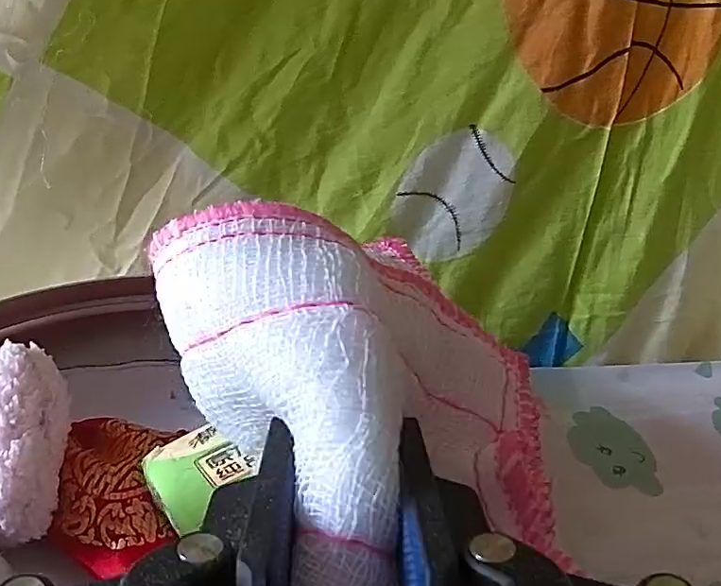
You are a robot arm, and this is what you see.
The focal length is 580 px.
Pixel (597, 216) — depth, in m?
Answer:
0.288 meters.
Which is further into the scene, pixel (600, 265) or pixel (3, 111)?
Answer:
Pixel (600, 265).
Estimate depth: pixel (292, 304). Give it in m.
Answer:
0.114 meters.
How far is pixel (383, 94) from me, looking through this camera, in m?
Answer:
0.265 meters.
From pixel (383, 94), how far is pixel (139, 281), in m?
Answer:
0.149 meters.
